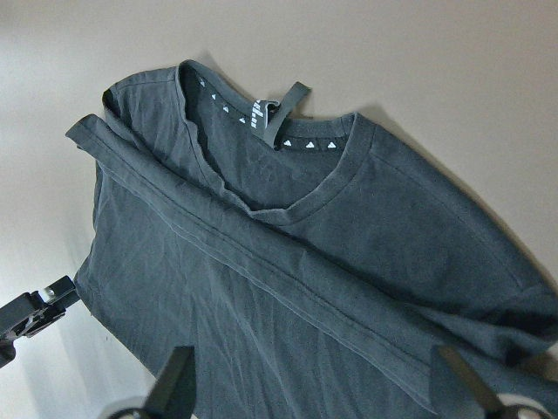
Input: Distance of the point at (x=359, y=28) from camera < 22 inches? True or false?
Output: true
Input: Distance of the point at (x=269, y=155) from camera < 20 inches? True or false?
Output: true
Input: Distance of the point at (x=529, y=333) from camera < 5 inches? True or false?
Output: false
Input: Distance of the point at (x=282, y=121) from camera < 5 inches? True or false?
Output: false
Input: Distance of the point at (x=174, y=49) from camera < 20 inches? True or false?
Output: true
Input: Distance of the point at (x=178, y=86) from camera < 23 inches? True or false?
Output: true
